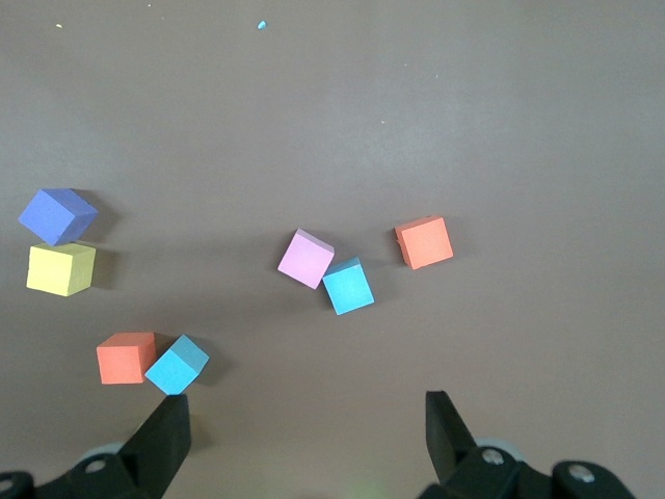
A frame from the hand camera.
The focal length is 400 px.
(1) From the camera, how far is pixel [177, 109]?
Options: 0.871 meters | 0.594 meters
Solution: 0.594 meters
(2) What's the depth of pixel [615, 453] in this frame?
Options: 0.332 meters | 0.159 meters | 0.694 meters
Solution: 0.694 meters
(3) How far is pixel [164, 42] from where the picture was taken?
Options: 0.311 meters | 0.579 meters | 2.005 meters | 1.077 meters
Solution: 0.579 meters
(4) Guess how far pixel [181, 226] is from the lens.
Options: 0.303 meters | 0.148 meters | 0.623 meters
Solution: 0.623 meters
